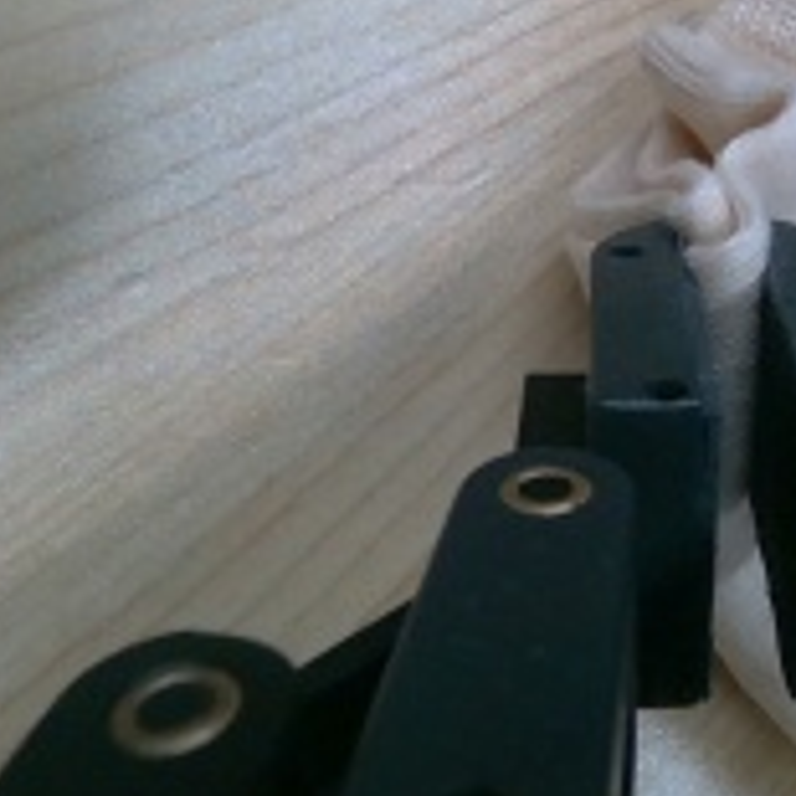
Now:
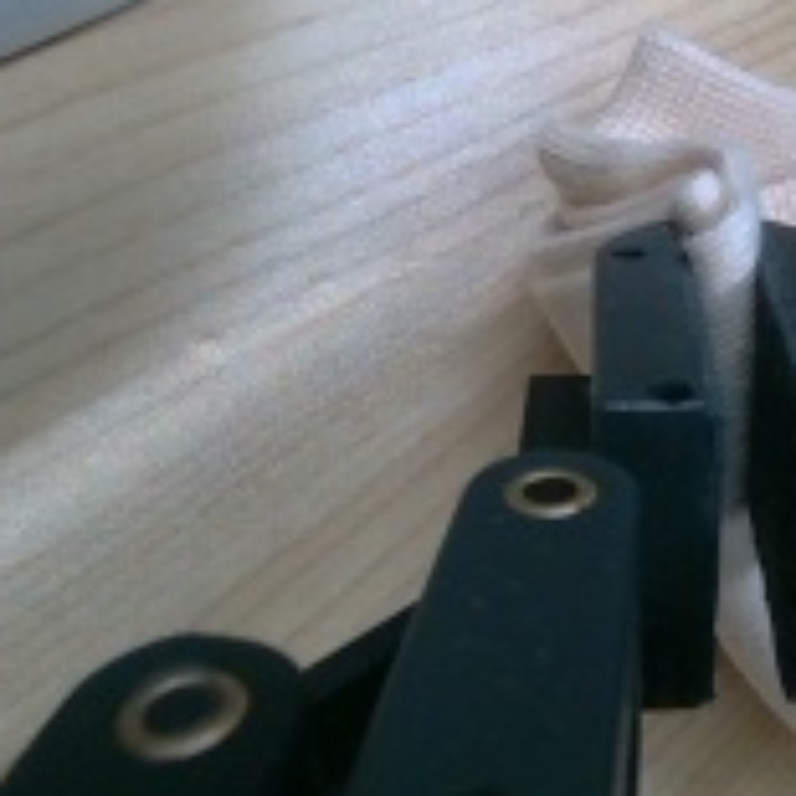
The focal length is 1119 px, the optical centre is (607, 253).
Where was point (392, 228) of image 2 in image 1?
[226, 212]
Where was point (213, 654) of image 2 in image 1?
on the gripper
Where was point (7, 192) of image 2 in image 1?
out of view
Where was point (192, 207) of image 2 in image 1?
out of view
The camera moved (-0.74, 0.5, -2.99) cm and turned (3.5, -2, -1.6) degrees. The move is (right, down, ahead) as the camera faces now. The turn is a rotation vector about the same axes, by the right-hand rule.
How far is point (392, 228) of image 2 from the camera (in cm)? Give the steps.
In image 1: (226, 212)
Lens distortion: small
Without the rotation = (226, 212) rotated by (-3.5, 2, 1.6) degrees = (270, 270)
Disparity in x = 270 - 392 = -122 px
Pixels from centre = 270 - 607 = -337 px
Depth = (focal length * move right - pixels from centre * move ahead) / disparity = (1119 * (-0.74) - (-337) * (-2.99)) / (-122) = (-828.06 - 1007.63) / (-122) = -1835.69 / (-122) = 15.0 cm
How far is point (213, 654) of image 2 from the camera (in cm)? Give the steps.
In image 1: it moves with the camera, so can't triangulate
Depth ~ 5.9 cm
